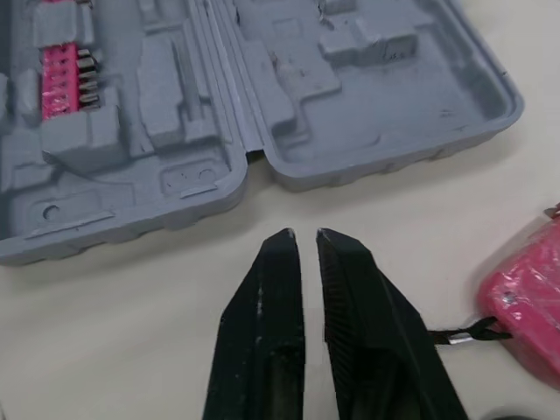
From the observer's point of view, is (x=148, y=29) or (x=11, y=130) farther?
(x=148, y=29)

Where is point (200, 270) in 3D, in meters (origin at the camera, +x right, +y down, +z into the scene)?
(-0.032, 0.023, 0.136)

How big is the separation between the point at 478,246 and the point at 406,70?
9.7 centimetres

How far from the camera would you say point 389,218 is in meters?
0.15

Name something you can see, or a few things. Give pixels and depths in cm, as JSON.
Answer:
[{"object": "case", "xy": [262, 104], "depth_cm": 15.3}]

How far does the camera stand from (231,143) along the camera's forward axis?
0.464 feet

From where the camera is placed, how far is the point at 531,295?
12.3 centimetres

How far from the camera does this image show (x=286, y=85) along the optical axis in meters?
0.16

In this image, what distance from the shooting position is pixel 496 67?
0.16m

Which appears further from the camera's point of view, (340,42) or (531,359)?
(340,42)

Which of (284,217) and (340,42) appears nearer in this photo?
(284,217)

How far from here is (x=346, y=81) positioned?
0.565 feet

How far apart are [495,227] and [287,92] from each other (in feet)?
0.36

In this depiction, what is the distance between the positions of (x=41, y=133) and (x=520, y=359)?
0.697 feet

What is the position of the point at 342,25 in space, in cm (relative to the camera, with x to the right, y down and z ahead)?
(3.2, -9.9, 17.8)

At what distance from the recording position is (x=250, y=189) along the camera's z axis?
5.95 inches

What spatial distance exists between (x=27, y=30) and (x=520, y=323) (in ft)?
0.90

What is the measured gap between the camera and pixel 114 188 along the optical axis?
149 mm
